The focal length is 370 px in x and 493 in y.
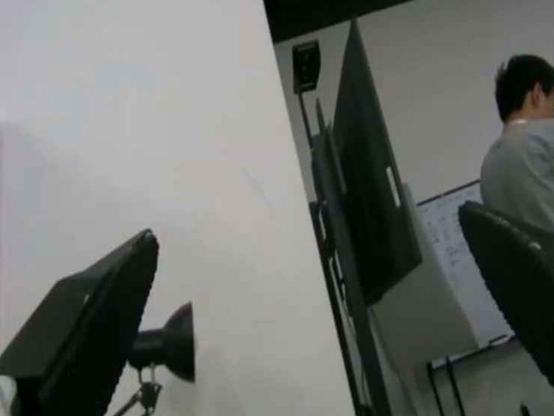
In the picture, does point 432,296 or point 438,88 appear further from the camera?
point 438,88

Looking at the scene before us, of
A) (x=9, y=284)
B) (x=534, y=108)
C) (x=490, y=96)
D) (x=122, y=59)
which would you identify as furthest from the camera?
(x=490, y=96)

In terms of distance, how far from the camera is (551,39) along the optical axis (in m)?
3.122

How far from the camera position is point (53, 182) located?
39.80 inches

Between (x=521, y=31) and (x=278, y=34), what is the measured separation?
214.0cm

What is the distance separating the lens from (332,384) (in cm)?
86.2

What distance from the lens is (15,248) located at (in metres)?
0.972

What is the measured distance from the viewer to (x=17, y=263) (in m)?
0.962

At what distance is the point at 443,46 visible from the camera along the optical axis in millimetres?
3174

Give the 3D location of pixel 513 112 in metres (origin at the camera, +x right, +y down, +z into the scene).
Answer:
(0.926, -0.281, 1.420)

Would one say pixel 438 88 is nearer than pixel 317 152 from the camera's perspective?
No

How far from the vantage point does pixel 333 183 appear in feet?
3.576

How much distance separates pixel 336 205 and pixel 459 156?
2.272 m

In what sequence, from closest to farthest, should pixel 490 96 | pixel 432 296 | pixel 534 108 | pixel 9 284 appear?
pixel 9 284, pixel 534 108, pixel 432 296, pixel 490 96

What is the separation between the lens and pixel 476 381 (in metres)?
2.617

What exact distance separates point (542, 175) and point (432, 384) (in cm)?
159.0

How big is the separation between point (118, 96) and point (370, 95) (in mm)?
720

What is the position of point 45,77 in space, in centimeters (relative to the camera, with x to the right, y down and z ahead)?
(-70.2, -29.6, 108.8)

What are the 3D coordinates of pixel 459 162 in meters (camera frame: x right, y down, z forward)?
(1.454, -0.269, 2.907)

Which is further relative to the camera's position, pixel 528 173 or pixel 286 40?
pixel 286 40

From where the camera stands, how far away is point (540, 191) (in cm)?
120.6

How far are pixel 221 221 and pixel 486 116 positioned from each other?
2812 millimetres

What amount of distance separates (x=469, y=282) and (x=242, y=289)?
7.182 ft
